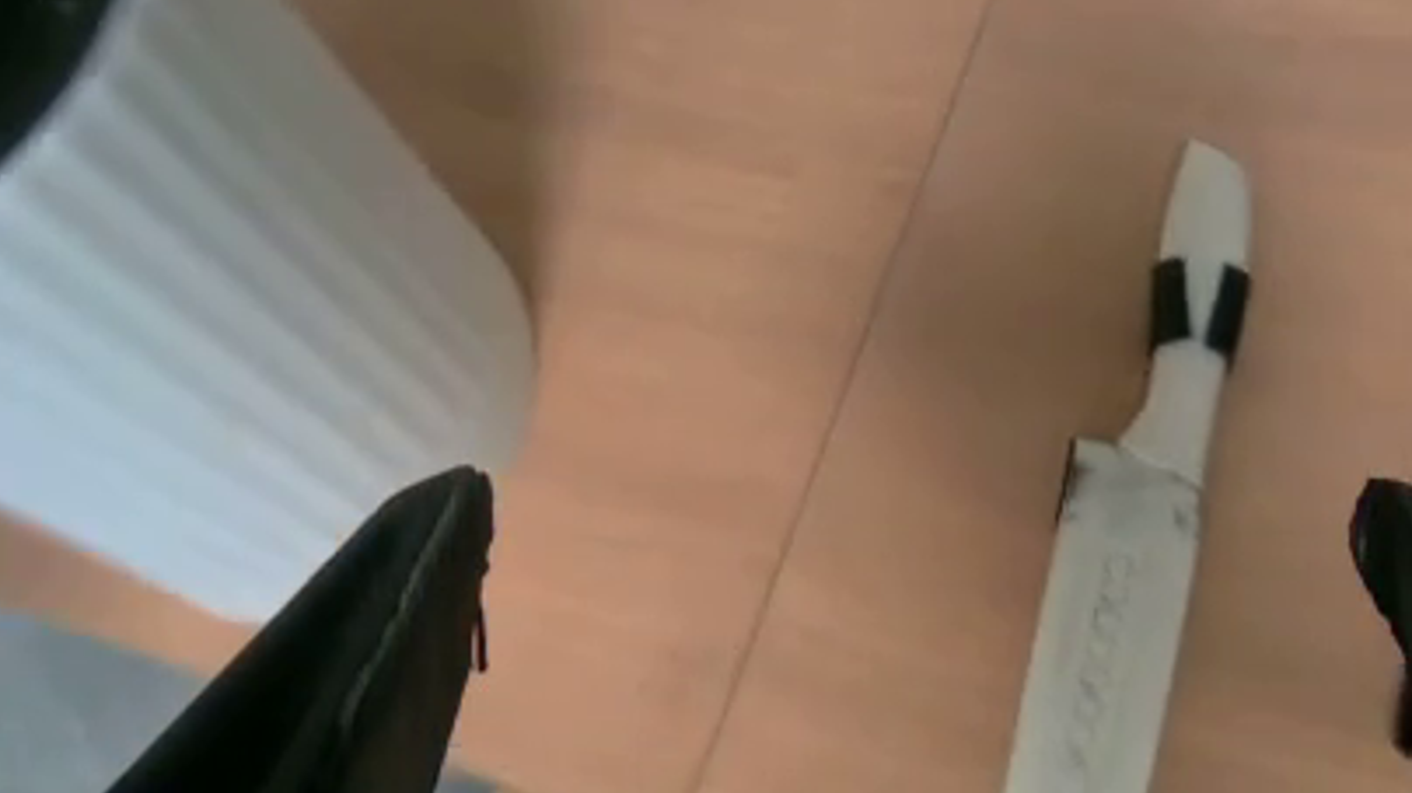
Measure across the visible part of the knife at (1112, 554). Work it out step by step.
True size ≈ 4.4 cm
Edges: (1052, 542), (1193, 571)
Size in the image = √((1193 − 1052)² + (571 − 542)²) = 144 px
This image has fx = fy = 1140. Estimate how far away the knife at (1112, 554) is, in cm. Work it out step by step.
Depth = focal length × true size ÷ size in the image = 1140 × 4.4 ÷ 144 = 34.8 cm
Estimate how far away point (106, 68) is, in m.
0.224
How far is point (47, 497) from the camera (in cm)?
28.4
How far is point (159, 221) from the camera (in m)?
0.238
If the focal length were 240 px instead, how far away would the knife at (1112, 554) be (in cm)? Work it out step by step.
Depth = focal length × true size ÷ size in the image = 240 × 4.4 ÷ 144 = 7.3 cm
